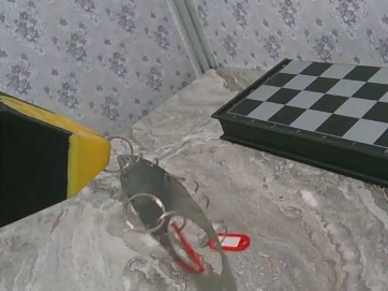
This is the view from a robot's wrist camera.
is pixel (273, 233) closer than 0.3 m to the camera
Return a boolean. False
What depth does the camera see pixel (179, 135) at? Its depth is about 0.705 m.
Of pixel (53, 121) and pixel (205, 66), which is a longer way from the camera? My answer is pixel (205, 66).
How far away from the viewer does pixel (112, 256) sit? Close to 0.512 m.
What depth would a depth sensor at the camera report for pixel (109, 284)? The depth is 0.474 m.
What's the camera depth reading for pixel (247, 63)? Maybe 0.865 m.
